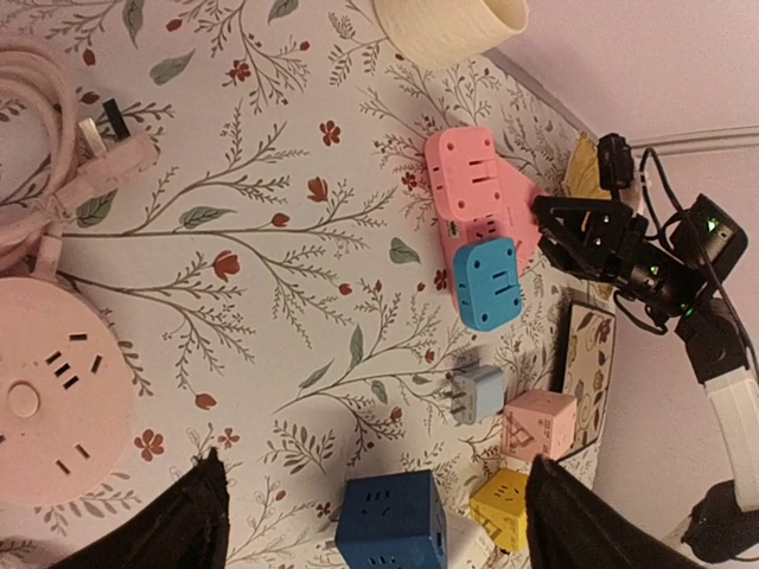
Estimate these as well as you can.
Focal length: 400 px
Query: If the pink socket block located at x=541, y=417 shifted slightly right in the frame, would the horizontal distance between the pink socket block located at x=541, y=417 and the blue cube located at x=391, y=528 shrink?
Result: no
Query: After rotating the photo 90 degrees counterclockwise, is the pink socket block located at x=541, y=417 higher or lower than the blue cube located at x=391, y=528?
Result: higher
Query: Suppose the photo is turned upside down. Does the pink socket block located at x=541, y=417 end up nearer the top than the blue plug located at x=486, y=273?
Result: yes
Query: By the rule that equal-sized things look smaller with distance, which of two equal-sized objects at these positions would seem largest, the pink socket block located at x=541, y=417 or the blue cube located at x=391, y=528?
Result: the blue cube
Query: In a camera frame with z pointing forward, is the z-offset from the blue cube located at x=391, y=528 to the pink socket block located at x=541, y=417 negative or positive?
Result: positive
